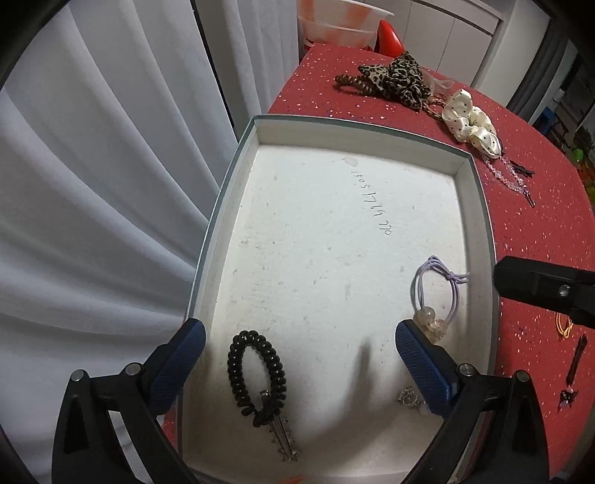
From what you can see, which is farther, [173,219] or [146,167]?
[173,219]

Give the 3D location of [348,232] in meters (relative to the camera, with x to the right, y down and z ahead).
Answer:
(0.037, -0.016, 0.170)

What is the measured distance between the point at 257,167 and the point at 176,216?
0.221 m

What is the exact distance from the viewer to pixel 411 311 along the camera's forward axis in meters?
0.149

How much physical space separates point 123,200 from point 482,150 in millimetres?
457

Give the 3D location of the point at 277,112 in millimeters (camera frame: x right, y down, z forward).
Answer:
(-25, -160, 223)

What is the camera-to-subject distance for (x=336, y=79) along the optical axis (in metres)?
0.226

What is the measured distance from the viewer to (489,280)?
130 mm

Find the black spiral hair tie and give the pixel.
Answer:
(257, 372)

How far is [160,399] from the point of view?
0.058 meters

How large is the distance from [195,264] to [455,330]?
1.538ft

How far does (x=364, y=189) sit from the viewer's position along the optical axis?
0.593 ft

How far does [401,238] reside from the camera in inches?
6.56

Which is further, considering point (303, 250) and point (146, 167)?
point (146, 167)

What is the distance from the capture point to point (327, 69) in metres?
0.259

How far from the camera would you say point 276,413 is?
12.5cm

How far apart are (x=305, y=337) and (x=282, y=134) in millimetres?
171

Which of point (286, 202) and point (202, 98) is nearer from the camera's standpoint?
point (286, 202)

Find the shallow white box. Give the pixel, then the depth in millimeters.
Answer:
(357, 140), 182 millimeters
